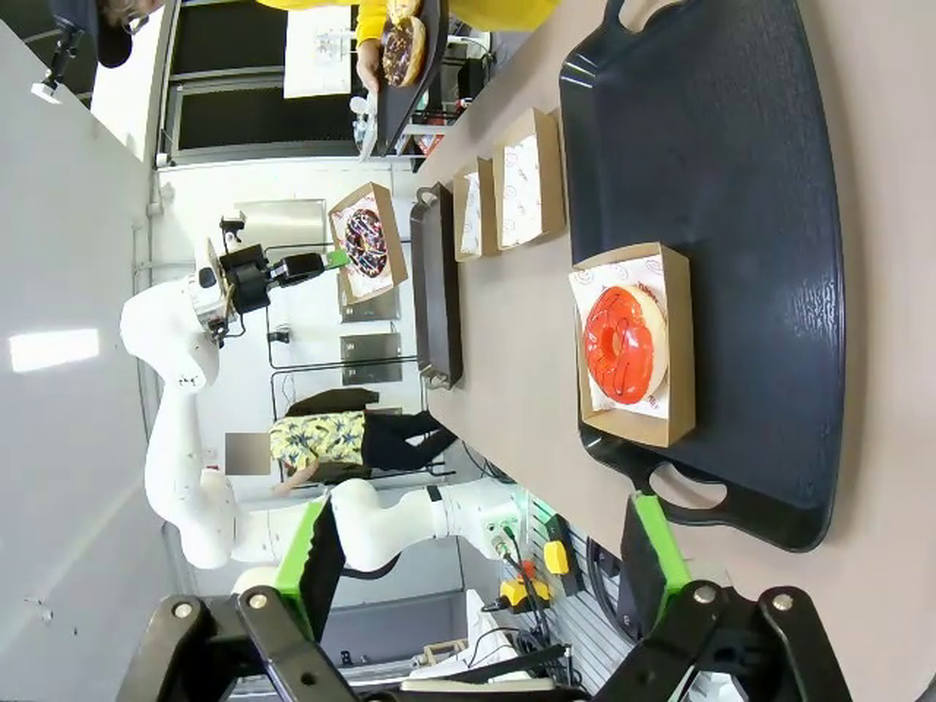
Left or right: in which direction does the black tray at <693, 120> need to move to be horizontally centred, with the camera kept still? -> Left.
Pick the red donut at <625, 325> as your reference: is the donut box at <361, 220> to the left or to the right in the frame? -> Left.
does moving the red donut to the donut box at <361, 220> mean bringing it closer to the camera or farther from the camera? -> Farther.
Toward the black tray at <693, 120>, does the red donut need to move up or down in the image? -> Up.
